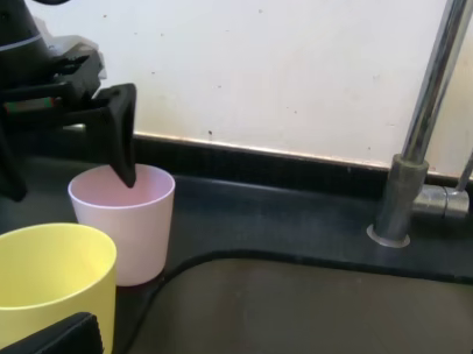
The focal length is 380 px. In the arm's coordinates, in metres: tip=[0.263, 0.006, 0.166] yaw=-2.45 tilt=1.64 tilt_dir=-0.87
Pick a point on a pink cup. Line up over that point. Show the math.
Pink cup: pixel (129, 212)
Spot straight below the gripper: below the image
Gap right in the image ≈ -0.110 m
Gap up in the image ≈ 0.142 m
Image right, in the arm's axes = (cos(yaw), sin(yaw)) = (cos(-2.45), sin(-2.45)) = (-0.770, -0.638)
Image up, in the arm's axes = (-sin(yaw), cos(yaw)) = (0.638, -0.770)
Move = gap right × image right + gap up × image up = -0.110 × (-0.770, -0.638) + 0.142 × (0.638, -0.770) = (0.175, -0.039) m
Goal = tip + move = (0.263, 0.006) + (0.175, -0.039) = (0.438, -0.033) m
Length of the move = √(0.175² + (-0.039)²) = 0.179 m
Lined up before the move (within 0.02 m)? 0.179 ≥ 0.02, so no
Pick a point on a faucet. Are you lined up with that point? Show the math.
Faucet: pixel (411, 197)
Spot straight below the gripper: below the image
Gap right in the image ≈ 0.107 m
Gap up in the image ≈ 0.247 m
Image right, in the arm's axes = (cos(yaw), sin(yaw)) = (cos(-2.45), sin(-2.45)) = (-0.770, -0.638)
Image up, in the arm's axes = (-sin(yaw), cos(yaw)) = (0.638, -0.770)
Move = gap right × image right + gap up × image up = 0.107 × (-0.770, -0.638) + 0.247 × (0.638, -0.770) = (0.075, -0.258) m
Goal = tip + move = (0.263, 0.006) + (0.075, -0.258) = (0.338, -0.252) m
Length of the move = √(0.075² + (-0.258)²) = 0.269 m
Lined up (within 0.02 m)? 0.269 ≥ 0.02, so no
